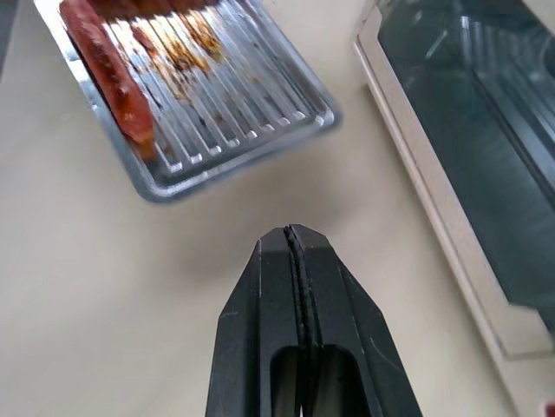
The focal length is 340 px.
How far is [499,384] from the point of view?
0.706 ft

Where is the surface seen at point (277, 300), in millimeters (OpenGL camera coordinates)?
(1, -17, -66)

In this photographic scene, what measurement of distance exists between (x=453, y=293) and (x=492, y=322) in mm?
36

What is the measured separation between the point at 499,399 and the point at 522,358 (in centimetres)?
4.0

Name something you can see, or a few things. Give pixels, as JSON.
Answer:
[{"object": "door", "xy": [468, 155]}, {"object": "tray", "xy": [199, 113]}]

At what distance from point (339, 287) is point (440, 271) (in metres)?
0.212

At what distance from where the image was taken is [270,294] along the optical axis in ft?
0.218

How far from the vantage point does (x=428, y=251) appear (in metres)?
0.255

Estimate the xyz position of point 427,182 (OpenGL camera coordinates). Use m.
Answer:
(0.109, 0.019, -0.241)

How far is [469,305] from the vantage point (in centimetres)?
21.7

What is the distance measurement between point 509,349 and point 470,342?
0.095 ft

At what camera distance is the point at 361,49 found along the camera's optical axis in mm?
266

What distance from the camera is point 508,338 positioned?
198 millimetres

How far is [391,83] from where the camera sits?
25.8 centimetres

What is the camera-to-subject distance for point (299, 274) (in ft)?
0.237

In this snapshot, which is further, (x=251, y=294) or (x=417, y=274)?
(x=417, y=274)

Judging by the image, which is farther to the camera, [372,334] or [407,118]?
[407,118]
